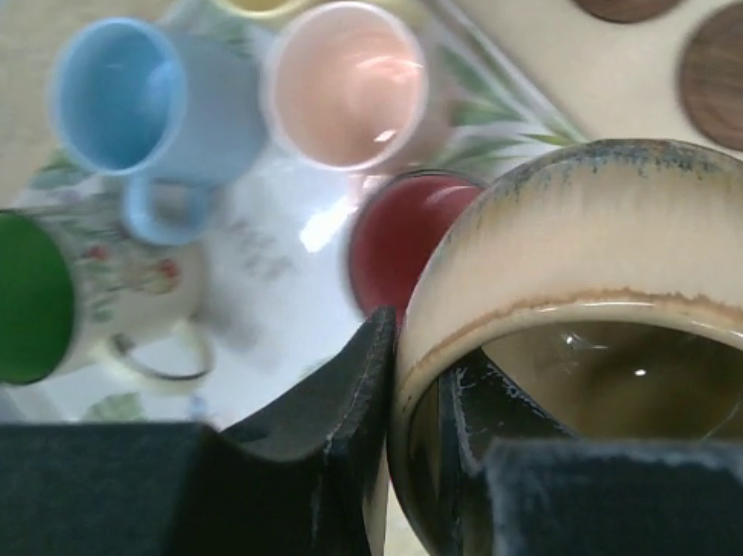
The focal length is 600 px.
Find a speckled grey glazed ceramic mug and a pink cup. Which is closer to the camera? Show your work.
Speckled grey glazed ceramic mug: at (661, 292), depth ≈ 8.5 cm
Pink cup: at (347, 96), depth ≈ 39.1 cm
Compare the depths: 8.5 < 39.1
Answer: speckled grey glazed ceramic mug
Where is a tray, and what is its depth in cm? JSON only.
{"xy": [280, 312], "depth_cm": 41.7}
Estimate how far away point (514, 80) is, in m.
0.366
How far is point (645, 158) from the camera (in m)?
0.108
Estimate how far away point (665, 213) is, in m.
0.095
